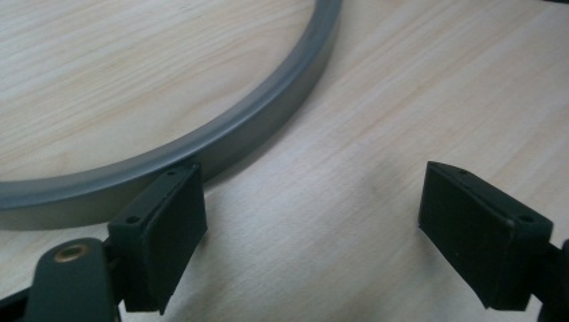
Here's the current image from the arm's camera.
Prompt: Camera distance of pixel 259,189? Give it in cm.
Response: ~11.4 cm

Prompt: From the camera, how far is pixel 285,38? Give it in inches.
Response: ~5.7 in

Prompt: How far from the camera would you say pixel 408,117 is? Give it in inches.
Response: ~5.1 in

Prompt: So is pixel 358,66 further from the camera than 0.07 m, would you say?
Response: yes

